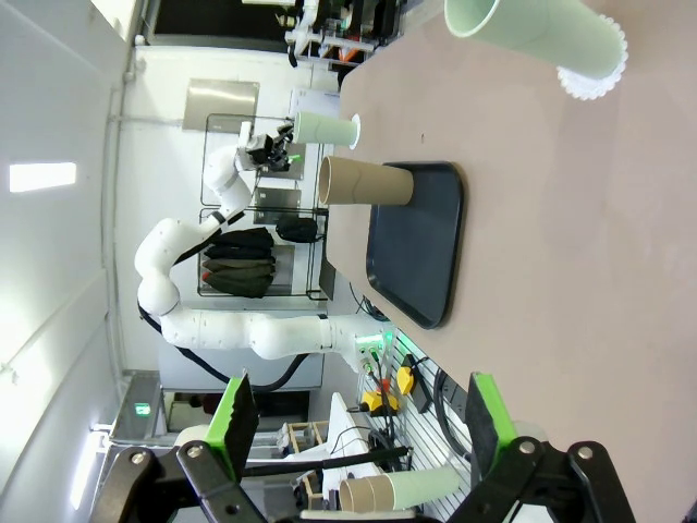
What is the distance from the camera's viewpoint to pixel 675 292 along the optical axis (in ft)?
0.787

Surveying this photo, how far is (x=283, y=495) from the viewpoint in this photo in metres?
3.259

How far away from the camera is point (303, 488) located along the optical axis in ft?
9.710

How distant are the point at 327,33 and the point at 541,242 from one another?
3.045 metres

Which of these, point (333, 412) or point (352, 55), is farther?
point (352, 55)

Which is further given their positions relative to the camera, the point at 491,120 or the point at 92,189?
the point at 92,189

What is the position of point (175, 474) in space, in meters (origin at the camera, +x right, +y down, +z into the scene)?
(-0.048, 0.055, 0.092)

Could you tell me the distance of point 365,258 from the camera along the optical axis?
3.044 feet

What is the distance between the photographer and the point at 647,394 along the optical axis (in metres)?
0.258

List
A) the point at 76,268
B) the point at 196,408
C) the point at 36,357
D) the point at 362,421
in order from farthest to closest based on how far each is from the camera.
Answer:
the point at 196,408, the point at 76,268, the point at 36,357, the point at 362,421

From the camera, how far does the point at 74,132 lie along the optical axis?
2602mm

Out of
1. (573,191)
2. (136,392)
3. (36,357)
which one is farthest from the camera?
(136,392)

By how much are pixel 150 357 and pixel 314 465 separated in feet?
14.552

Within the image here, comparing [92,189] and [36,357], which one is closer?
[36,357]

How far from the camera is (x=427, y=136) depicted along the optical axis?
641 millimetres

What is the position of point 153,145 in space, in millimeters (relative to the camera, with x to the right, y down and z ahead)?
(-2179, -1430, 3817)

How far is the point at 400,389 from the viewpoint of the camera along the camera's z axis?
3.171 feet

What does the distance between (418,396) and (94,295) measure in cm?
367.1

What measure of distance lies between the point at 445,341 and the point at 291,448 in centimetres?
323.0

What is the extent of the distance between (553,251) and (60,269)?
342.3 centimetres

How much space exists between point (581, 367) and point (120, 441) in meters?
4.263

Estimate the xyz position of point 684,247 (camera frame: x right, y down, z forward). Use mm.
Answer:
(265, -22, 232)

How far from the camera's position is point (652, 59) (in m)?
0.234
